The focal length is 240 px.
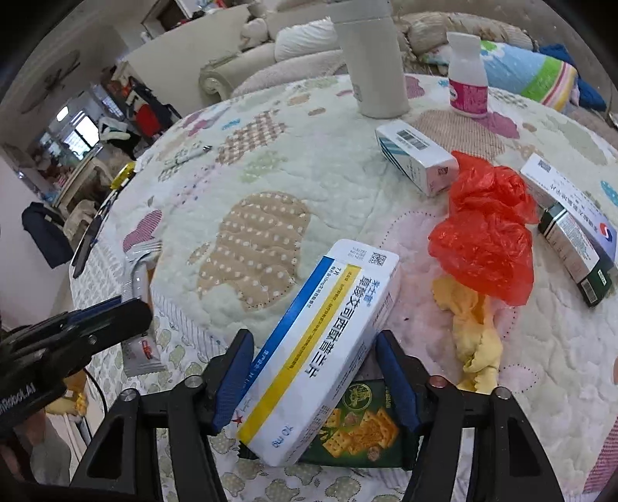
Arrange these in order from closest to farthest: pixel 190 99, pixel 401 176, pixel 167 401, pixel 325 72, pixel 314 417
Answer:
pixel 167 401
pixel 314 417
pixel 401 176
pixel 325 72
pixel 190 99

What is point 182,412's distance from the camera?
5.7cm

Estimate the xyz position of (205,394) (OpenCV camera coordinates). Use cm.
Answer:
(-3.6, 4.1, 6.9)

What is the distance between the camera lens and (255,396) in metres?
0.097

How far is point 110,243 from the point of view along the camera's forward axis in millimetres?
326

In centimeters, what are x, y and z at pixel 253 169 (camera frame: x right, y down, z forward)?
(-6.5, -11.9, 24.6)

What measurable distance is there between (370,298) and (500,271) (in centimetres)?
6.4

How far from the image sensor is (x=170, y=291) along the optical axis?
19.9 cm

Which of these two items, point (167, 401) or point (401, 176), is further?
point (401, 176)

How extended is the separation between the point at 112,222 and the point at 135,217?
14.1cm

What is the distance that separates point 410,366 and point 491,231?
0.070 metres

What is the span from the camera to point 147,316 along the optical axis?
105 mm

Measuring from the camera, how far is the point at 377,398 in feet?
0.325

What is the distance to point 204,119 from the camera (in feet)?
1.590

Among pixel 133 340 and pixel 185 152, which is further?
pixel 185 152

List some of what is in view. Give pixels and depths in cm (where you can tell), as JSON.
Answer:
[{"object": "crumpled red plastic bag", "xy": [482, 231], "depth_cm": 8.5}, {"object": "dark green box", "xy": [575, 254]}, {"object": "green cracker packet", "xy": [359, 432], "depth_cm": 9.2}, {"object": "yellow crumpled scrap", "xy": [471, 328], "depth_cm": 9.5}]

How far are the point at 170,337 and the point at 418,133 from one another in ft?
0.863

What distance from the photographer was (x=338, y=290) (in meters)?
0.119
